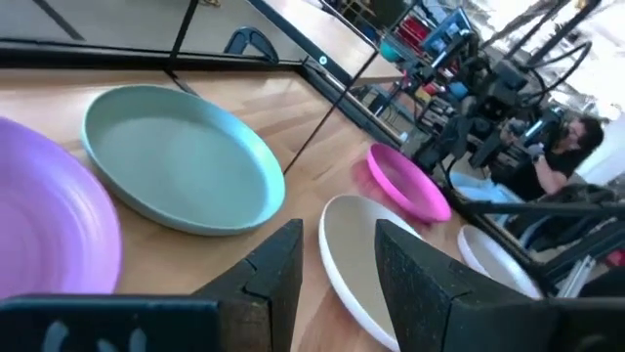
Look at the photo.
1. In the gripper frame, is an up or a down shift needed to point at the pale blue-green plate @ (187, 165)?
down
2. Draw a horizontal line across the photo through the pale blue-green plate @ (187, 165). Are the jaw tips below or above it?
below
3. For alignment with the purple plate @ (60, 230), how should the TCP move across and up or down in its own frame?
left by 158 mm / down by 35 mm
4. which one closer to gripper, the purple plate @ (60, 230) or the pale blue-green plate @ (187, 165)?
the purple plate
